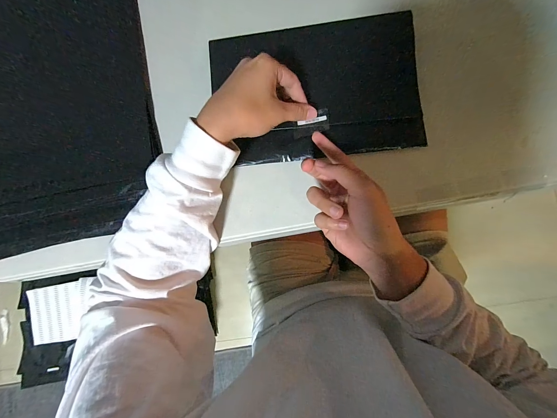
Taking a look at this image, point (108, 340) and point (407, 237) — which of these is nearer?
point (108, 340)

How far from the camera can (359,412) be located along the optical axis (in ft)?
0.752

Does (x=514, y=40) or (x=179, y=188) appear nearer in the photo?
(x=179, y=188)

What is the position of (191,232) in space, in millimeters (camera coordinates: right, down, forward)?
(-106, 29, 299)

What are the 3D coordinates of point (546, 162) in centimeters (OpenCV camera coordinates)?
(32.8, -5.7, 29.9)

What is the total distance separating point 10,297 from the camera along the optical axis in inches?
47.74

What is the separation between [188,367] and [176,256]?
135mm

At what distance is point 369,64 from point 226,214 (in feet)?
0.903

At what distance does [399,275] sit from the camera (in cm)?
25.2

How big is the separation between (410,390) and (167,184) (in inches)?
12.26

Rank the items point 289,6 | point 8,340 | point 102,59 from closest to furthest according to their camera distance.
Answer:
point 289,6, point 102,59, point 8,340

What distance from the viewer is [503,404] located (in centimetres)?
20.6

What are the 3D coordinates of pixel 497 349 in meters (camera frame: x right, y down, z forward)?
(0.238, 0.153, 0.264)

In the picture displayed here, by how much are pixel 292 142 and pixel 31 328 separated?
109.8 cm

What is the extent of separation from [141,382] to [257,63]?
13.15 inches

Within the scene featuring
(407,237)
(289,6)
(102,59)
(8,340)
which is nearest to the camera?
(289,6)

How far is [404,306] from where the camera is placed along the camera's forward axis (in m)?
0.269

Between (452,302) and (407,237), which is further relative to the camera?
(407,237)

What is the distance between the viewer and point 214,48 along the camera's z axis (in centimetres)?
35.4

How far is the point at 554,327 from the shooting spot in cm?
99.8

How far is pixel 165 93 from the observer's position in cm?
37.8

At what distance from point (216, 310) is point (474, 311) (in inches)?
38.72

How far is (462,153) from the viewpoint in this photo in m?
0.308
